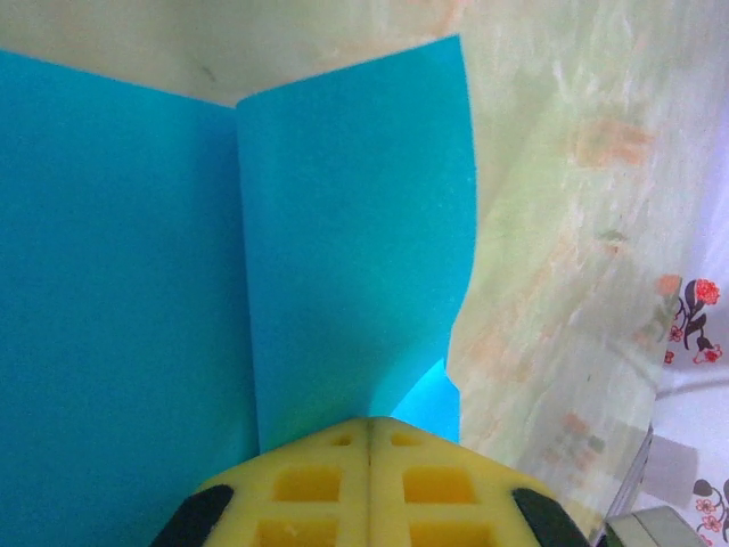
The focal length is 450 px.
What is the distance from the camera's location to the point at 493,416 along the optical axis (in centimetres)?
15.4

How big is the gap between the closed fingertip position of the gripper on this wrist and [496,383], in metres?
0.070

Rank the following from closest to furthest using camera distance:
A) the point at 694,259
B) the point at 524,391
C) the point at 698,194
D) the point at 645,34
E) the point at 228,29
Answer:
1. the point at 228,29
2. the point at 524,391
3. the point at 645,34
4. the point at 698,194
5. the point at 694,259

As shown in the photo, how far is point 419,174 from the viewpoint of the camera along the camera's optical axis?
8.0cm

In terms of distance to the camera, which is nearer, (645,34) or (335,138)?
(335,138)

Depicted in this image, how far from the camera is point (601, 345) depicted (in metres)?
0.258

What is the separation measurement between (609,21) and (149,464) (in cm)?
19.7

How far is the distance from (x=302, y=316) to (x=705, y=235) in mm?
611

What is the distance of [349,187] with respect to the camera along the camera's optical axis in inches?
2.78

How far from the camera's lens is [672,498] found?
0.585 meters

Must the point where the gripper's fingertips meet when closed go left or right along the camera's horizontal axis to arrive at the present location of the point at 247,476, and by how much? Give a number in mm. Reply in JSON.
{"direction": "left", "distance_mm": 19}

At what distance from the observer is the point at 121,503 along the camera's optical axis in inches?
2.35

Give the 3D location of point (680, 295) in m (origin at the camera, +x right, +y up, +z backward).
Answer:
(0.390, -0.028, -0.546)

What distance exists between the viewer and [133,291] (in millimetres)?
54

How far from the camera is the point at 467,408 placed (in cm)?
13.7

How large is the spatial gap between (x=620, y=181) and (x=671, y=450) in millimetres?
530

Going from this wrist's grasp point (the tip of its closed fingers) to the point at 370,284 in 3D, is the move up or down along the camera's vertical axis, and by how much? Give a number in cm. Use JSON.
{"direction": "up", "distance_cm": 2.8}

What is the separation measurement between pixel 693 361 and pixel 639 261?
0.357 m

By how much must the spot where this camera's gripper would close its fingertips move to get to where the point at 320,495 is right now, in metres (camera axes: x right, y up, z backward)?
(-0.008, -0.006, 0.024)

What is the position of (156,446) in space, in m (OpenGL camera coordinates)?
(-0.029, -0.024, -0.062)

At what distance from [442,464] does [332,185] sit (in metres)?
0.047

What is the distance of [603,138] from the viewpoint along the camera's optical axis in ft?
0.606

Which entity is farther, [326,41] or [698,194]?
[698,194]

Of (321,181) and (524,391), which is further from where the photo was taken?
(524,391)

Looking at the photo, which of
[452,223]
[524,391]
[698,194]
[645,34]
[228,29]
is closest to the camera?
[228,29]

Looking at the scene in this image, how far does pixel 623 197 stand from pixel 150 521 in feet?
0.801

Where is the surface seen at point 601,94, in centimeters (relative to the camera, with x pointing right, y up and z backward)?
(9.2, 7.0, -17.2)
